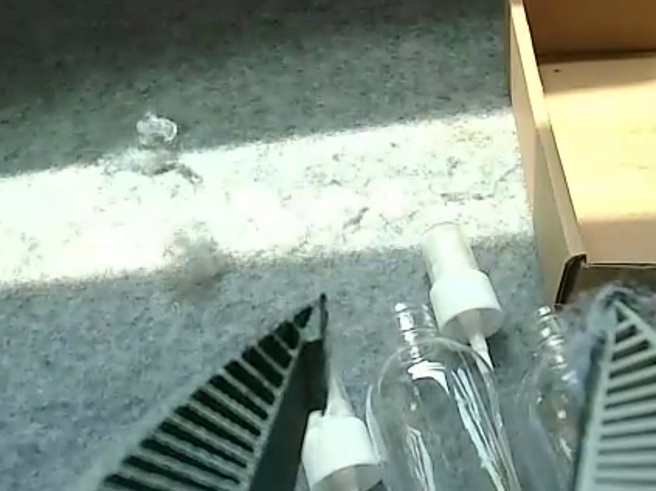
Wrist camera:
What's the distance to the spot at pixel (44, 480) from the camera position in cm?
23.3
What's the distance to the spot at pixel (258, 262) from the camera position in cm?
27.7
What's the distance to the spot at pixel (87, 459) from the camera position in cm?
23.6
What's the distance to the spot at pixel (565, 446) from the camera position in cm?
21.8
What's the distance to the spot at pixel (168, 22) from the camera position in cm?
38.3
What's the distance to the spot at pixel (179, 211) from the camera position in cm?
29.8
